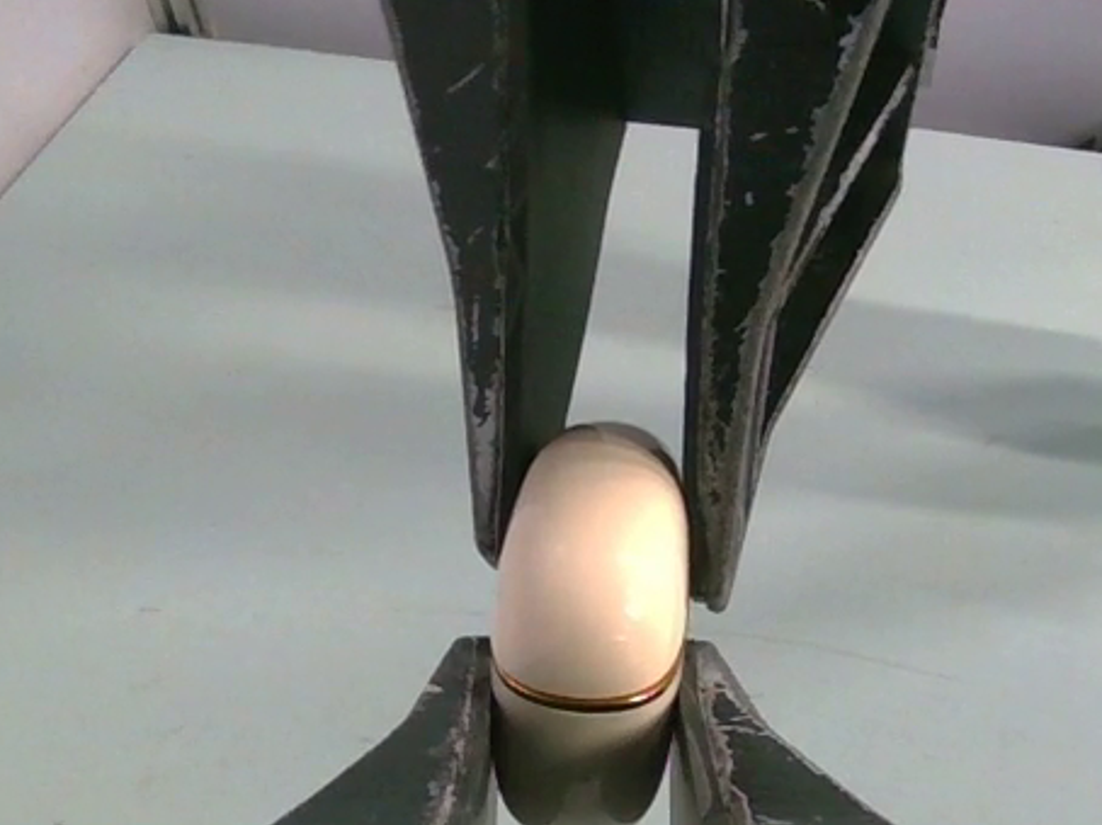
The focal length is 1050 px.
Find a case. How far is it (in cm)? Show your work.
Position in the image: (591, 615)
Endpoints: (494, 627), (682, 641)
Span in pixels = √((682 − 494)² + (641 − 627)²) = 189 px
Physical span ≈ 2.2 cm
Distance from the camera = focal length × physical span ÷ span in pixels = 1050 × 2.2 ÷ 189 = 12.2 cm
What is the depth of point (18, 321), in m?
0.603
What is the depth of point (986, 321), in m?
0.610
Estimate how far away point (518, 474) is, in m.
0.145
